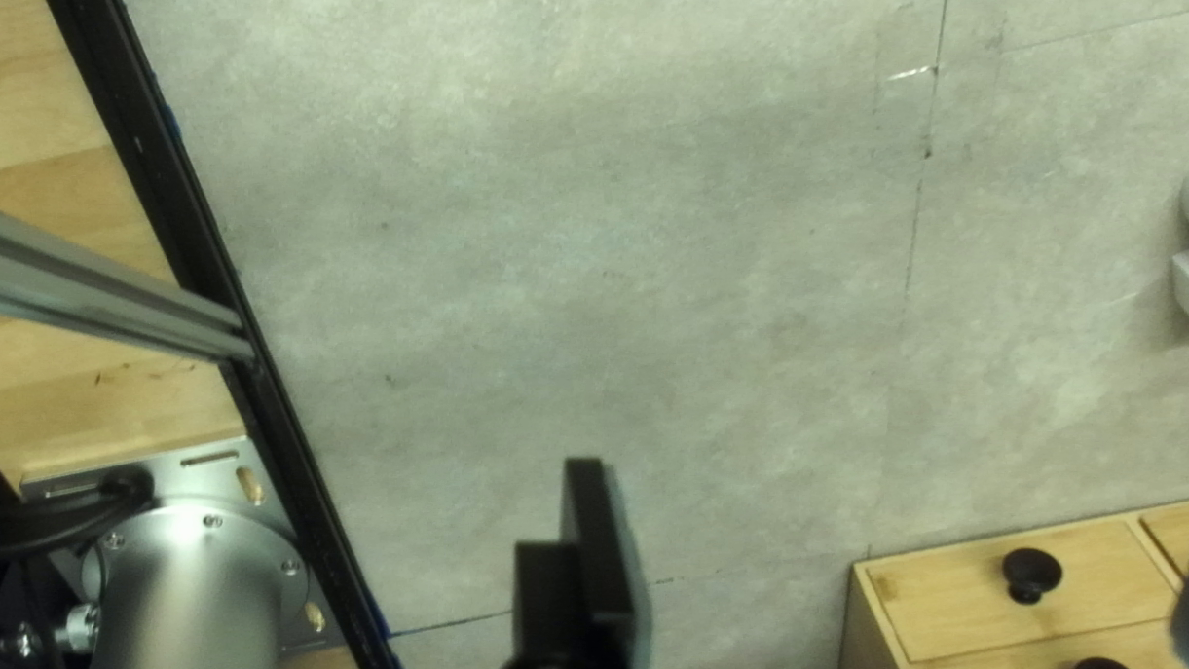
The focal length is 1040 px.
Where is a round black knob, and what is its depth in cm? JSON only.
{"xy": [1034, 571], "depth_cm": 58.9}
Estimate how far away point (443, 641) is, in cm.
66.9
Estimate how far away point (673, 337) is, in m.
0.51
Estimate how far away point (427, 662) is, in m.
0.68
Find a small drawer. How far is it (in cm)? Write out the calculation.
Pixel: (956, 614)
Edge pixels: (885, 612), (1156, 564)
Apparent size = √((1156 - 885)² + (612 - 564)²) = 275 px
Physical size ≈ 15.4 cm
Depth = focal length × physical size / apparent size = 1040 × 15.4 / 275 = 58.2 cm
